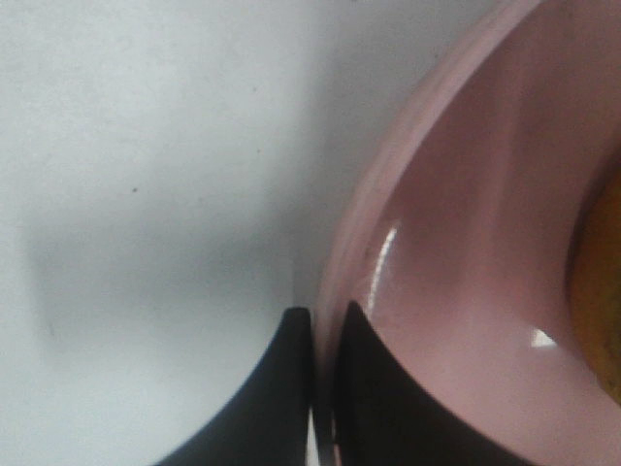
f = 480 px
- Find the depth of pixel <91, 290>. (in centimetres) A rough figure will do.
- ~12 centimetres
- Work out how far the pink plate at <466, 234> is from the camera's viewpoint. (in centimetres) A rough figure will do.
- ~13 centimetres
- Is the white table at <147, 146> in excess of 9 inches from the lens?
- no
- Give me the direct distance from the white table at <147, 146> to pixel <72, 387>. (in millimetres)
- ~67 millimetres
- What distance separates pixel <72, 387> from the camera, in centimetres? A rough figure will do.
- ~13 centimetres
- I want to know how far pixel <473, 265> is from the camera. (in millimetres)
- ~131 millimetres
